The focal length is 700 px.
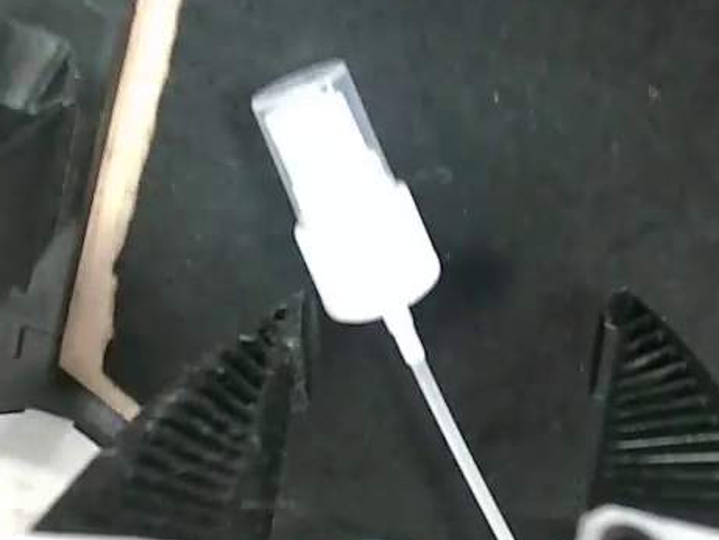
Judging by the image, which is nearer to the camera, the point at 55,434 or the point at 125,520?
the point at 125,520

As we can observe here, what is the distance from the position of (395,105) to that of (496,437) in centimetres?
8.1

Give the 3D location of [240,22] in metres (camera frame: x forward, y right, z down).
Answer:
(0.118, -0.020, -0.042)

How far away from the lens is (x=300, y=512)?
177 millimetres

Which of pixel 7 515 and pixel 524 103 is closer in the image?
pixel 524 103

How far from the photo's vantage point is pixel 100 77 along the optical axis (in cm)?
12.5

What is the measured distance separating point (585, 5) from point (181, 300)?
9.6 centimetres

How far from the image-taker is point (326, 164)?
117 millimetres

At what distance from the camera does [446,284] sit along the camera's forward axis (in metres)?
0.141

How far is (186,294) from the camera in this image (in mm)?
147

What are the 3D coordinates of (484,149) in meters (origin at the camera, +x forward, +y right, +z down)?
(0.125, 0.022, -0.022)

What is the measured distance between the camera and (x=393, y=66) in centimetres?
11.9

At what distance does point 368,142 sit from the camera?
0.125 m

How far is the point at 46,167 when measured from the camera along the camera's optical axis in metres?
0.127

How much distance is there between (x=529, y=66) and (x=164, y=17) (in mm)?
62

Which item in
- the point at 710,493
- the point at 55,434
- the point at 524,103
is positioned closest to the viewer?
the point at 710,493

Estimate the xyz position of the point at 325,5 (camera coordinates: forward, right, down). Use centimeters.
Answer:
(11.4, -0.6, -4.4)

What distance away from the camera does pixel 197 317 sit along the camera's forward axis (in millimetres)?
150

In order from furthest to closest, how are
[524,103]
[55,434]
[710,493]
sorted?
[55,434], [524,103], [710,493]

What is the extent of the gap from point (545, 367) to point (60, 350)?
104mm

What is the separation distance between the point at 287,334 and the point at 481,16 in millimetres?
62

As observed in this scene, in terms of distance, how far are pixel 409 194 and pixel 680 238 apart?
0.174ft

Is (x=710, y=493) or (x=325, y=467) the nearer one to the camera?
(x=710, y=493)
